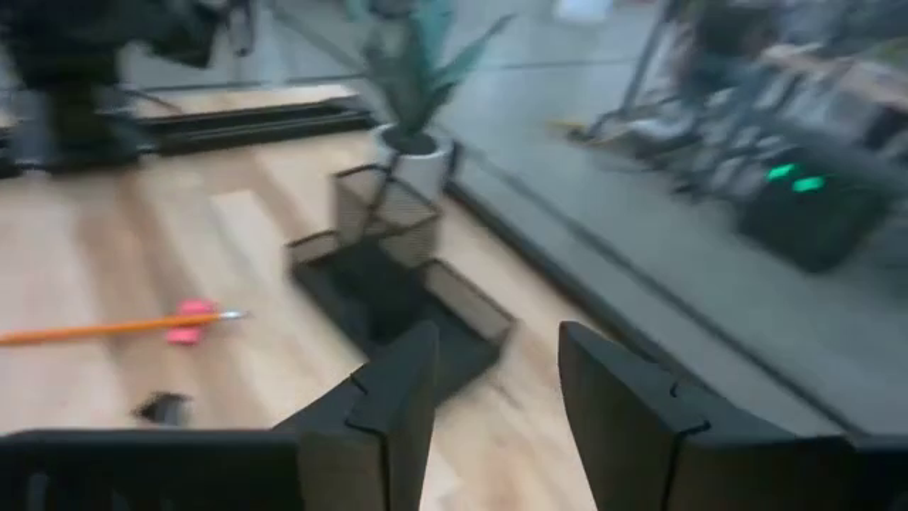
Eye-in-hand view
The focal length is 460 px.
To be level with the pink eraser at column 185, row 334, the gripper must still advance 23.1 cm.
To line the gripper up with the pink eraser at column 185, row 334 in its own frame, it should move 23.2 cm to the left and 13.4 cm down.
